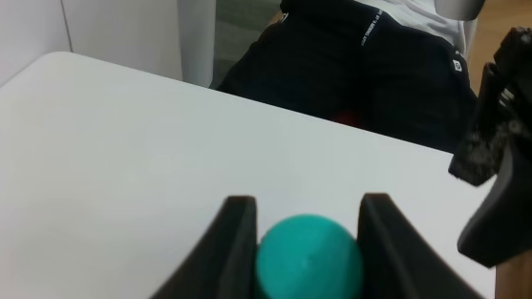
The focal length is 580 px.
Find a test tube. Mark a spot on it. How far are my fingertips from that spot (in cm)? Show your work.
Where the fingertips would meet: pixel (308, 235), depth ≈ 12.4 cm
Test tube: pixel (308, 272), depth ≈ 11.0 cm
Forward = object depth - fingertip depth = 11.0 - 12.4 = -1.4 cm
Right of the fingertips ≈ 0.0 cm
Down from the fingertips ≈ 0.4 cm
Distance = sqrt(forward^2 + right^2 + down^2) = sqrt((-1.4)^2 + 0.0^2 + 0.4^2) = 1.5 cm
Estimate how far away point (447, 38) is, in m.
0.976
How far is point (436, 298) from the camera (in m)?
0.083
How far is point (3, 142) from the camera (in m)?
0.596
